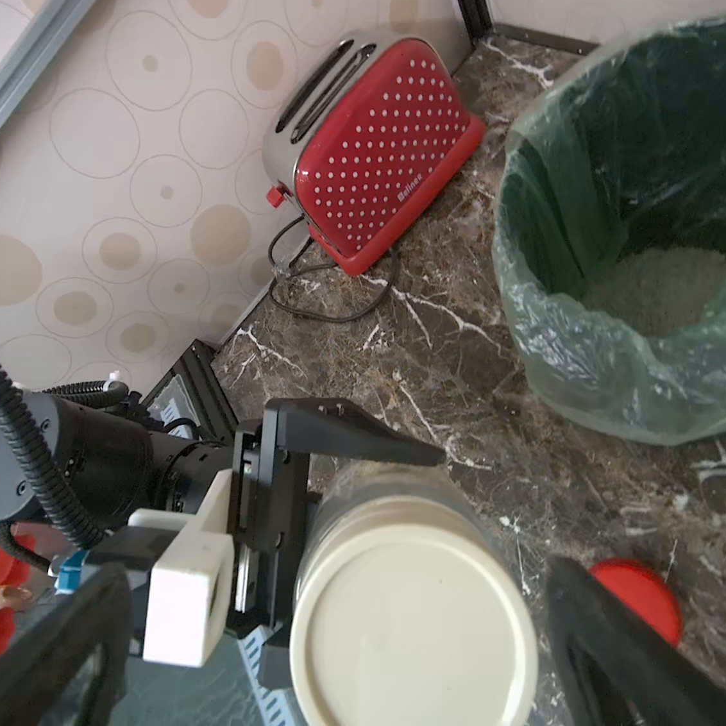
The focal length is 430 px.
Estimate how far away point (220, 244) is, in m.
0.738
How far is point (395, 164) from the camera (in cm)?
57.1
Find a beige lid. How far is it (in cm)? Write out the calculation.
Location: (413, 636)
Endpoints: (295, 611), (527, 611)
Apparent span = 527 - 295 = 232 px
Physical span ~ 7.5 cm
Distance from the camera = focal length * physical span / apparent span = 430 * 7.5 / 232 = 13.9 cm
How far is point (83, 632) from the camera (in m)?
0.080
